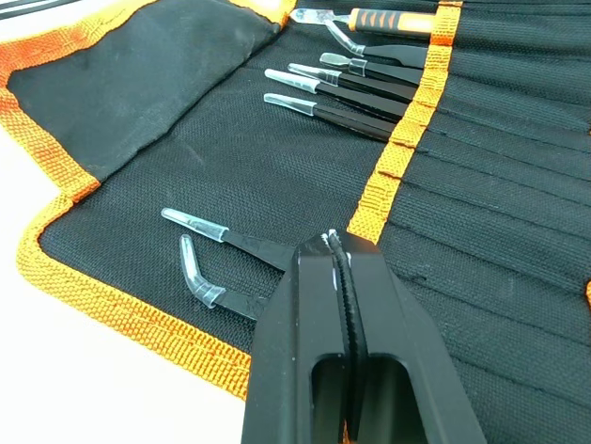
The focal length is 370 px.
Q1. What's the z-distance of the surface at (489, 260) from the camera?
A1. Around 10.7 cm

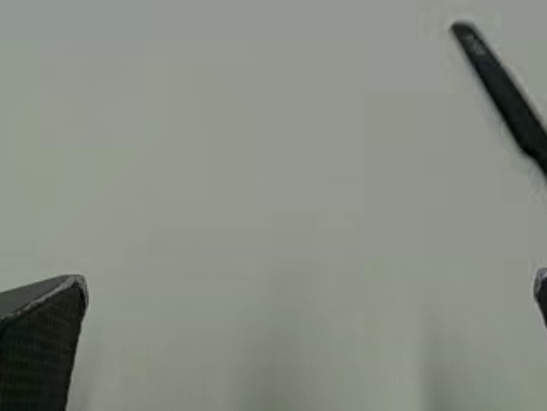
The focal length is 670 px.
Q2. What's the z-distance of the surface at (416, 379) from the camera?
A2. Around 14.6 cm

